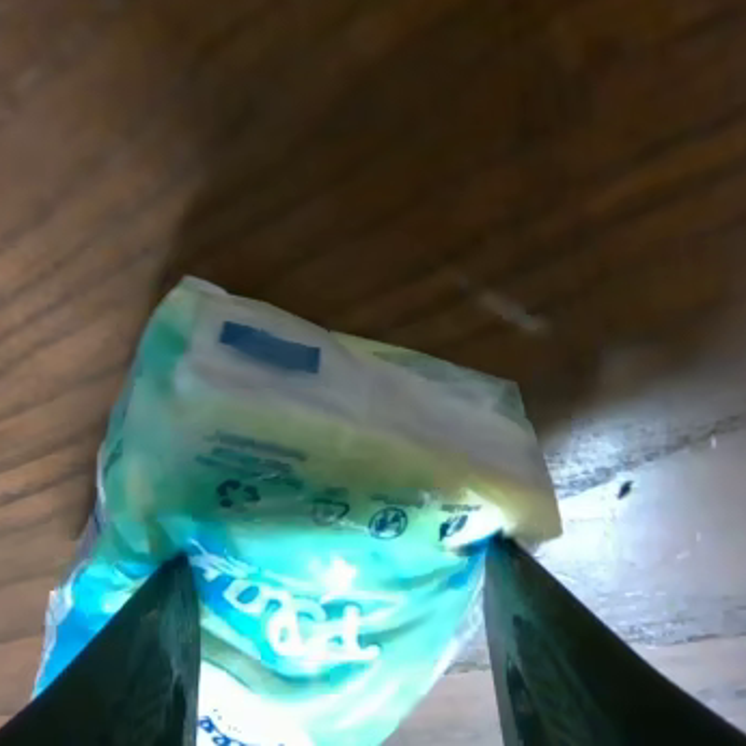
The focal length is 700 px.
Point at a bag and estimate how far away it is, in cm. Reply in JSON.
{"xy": [322, 462], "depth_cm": 8.3}
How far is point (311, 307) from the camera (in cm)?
9.4
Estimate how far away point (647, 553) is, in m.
0.101
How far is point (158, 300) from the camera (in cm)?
9.9
